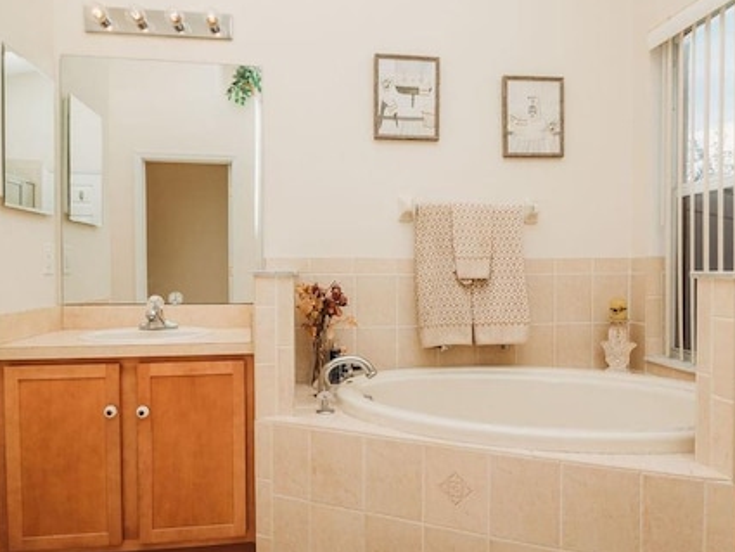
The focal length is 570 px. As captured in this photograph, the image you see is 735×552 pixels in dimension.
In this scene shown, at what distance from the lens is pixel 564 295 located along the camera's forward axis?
101 inches

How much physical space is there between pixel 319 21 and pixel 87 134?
109cm

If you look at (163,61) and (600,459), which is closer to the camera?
(600,459)

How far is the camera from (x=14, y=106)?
2.17 metres

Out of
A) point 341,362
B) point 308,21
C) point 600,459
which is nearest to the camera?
point 600,459

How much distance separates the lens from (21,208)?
2183 mm

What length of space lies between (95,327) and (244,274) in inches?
25.4

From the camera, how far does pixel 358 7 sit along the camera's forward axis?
8.26ft

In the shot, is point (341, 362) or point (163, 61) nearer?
point (341, 362)

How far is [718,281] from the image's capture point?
128 centimetres

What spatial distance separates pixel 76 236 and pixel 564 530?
2.20m

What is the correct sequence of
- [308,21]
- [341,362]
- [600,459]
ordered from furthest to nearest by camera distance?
[308,21]
[341,362]
[600,459]

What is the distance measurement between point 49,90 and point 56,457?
142cm

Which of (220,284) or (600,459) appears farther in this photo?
(220,284)

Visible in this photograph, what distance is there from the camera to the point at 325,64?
8.28ft

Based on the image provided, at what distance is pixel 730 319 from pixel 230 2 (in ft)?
7.51

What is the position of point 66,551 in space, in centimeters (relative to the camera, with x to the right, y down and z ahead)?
(-100, 92, 201)

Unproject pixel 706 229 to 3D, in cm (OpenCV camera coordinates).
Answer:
(138, -19, 218)

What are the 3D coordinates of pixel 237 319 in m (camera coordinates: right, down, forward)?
(-0.55, 0.19, 2.54)

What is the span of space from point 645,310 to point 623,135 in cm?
84

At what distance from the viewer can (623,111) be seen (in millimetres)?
2587

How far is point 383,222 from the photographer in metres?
2.54

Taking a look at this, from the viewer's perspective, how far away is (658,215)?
2.48 meters
